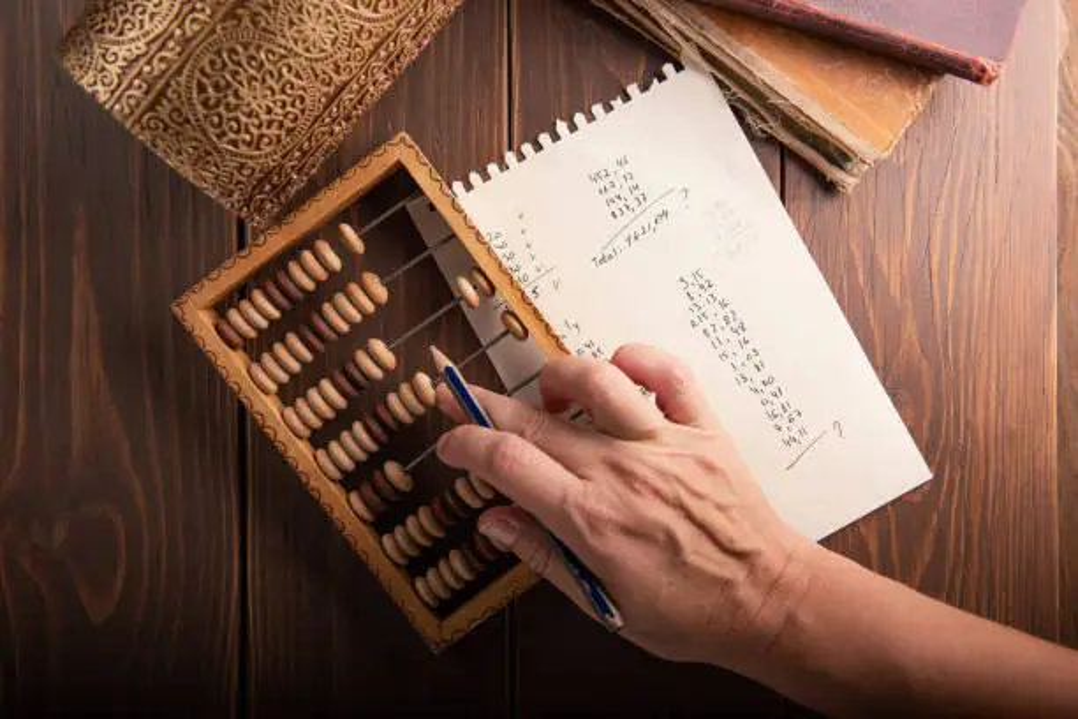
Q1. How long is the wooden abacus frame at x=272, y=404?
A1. about 17.9 cm

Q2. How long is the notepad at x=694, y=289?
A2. about 21.3 cm

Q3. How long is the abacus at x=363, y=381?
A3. about 18.2 cm

